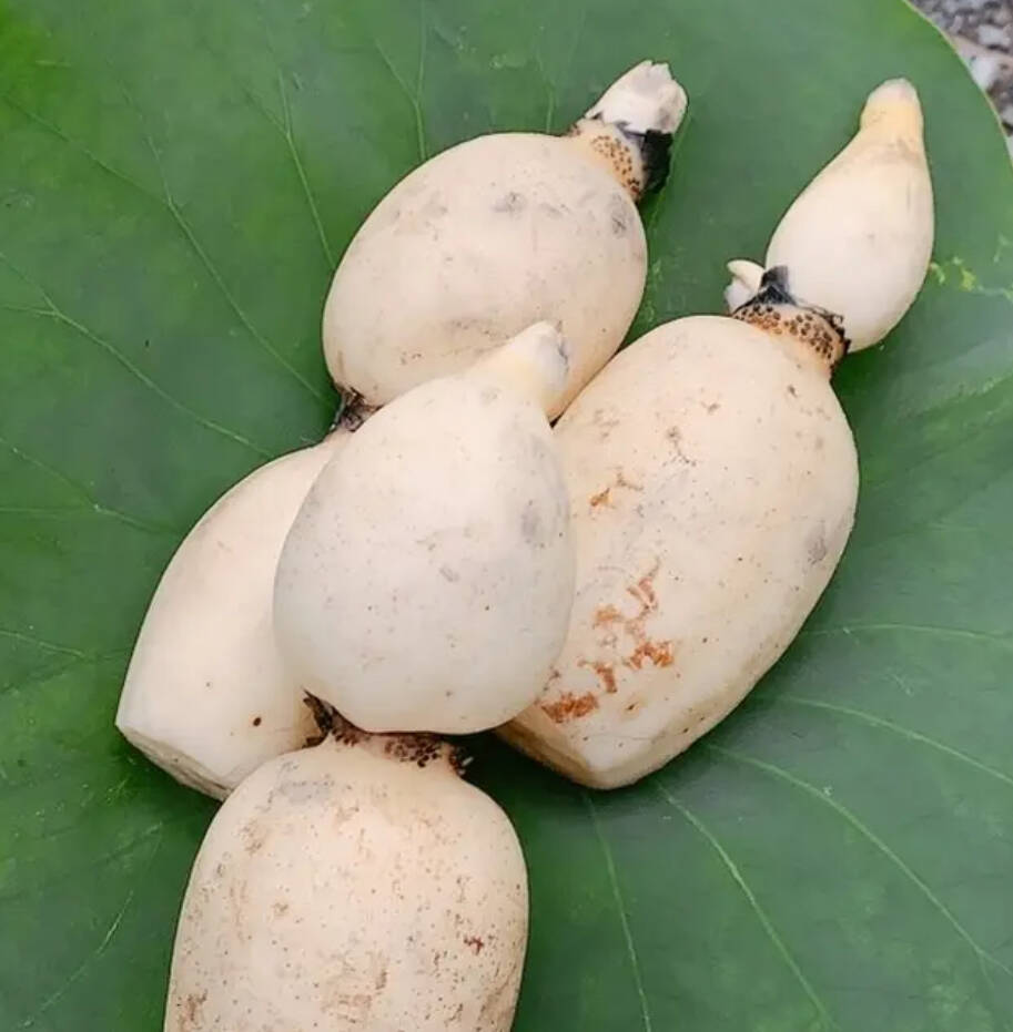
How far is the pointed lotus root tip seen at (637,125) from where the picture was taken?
663mm
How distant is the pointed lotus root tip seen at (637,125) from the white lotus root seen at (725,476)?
119mm
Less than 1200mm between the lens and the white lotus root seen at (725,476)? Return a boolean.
true
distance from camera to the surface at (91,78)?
676mm
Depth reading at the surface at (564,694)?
589mm
